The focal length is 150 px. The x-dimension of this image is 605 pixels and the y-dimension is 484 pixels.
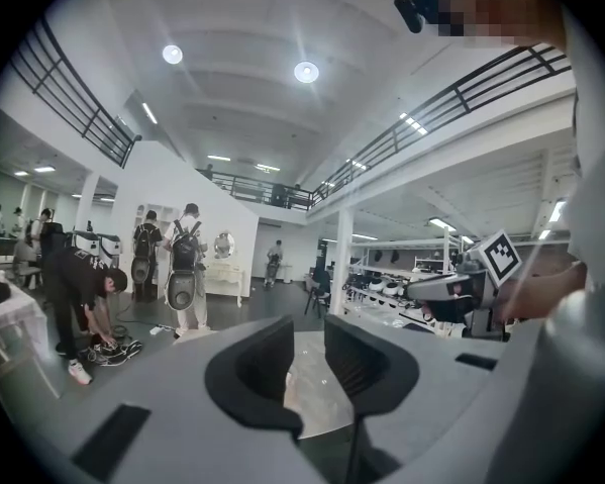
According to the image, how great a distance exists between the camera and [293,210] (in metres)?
5.653

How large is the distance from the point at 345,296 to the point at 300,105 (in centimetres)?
590.4

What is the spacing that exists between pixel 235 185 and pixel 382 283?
540.7 centimetres

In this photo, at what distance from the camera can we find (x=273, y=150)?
6.372m

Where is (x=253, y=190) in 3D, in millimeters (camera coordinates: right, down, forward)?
(-1803, -1873, 5281)

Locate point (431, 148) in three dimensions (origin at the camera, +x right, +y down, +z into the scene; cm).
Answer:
(161.2, -119.7, 137.6)

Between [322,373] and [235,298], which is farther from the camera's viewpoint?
[235,298]

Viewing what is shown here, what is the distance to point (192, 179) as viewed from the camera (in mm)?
3065

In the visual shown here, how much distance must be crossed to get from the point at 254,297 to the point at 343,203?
3330mm

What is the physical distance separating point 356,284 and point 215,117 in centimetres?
721.8

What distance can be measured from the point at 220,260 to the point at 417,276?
3.819m

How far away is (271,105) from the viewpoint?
4116mm

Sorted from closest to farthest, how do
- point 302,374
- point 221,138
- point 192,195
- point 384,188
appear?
point 302,374, point 384,188, point 192,195, point 221,138

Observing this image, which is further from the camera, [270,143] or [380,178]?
[270,143]

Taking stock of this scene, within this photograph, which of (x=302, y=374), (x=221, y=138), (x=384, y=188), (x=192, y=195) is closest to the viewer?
(x=302, y=374)

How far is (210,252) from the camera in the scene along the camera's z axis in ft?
10.771

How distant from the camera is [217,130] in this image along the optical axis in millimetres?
5088

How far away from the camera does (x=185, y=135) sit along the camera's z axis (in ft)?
15.802

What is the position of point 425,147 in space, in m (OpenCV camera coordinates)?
(1.570, -1.235, 1.438)

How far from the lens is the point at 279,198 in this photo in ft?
18.466

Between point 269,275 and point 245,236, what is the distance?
2061 millimetres

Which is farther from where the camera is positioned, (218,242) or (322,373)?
(218,242)

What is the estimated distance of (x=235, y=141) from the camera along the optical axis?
5.846m
